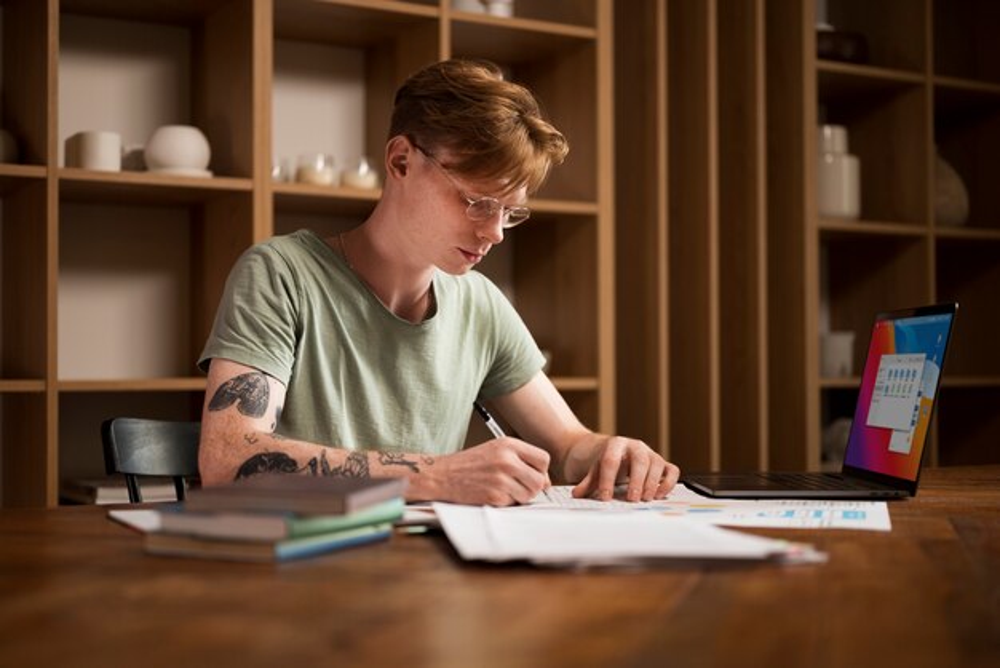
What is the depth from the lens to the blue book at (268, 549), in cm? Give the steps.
Edges: (145, 549), (386, 539)
True span across the line of sight ≈ 22.0 cm
Span in the image = √((386 − 145)² + (549 − 539)²) = 241 px
Focal length ≈ 1230 px
Depth = focal length × true span ÷ span in the image = 1230 × 22.0 ÷ 241 = 112.3 cm
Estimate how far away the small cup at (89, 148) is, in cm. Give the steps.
Edges: (64, 151), (121, 151)
True span across the line of sight ≈ 13.4 cm
Span in the image = 121 − 64 = 57 px
Depth = focal length × true span ÷ span in the image = 1230 × 13.4 ÷ 57 = 289.2 cm
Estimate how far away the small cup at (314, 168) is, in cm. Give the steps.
Edges: (295, 173), (338, 173)
True span across the line of sight ≈ 10.8 cm
Span in the image = 338 − 295 = 43 px
Depth = focal length × true span ÷ span in the image = 1230 × 10.8 ÷ 43 = 308.9 cm
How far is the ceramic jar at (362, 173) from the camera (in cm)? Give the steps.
Edges: (340, 178), (379, 178)
True span across the line of sight ≈ 9.7 cm
Span in the image = 379 − 340 = 39 px
Depth = focal length × true span ÷ span in the image = 1230 × 9.7 ÷ 39 = 305.9 cm
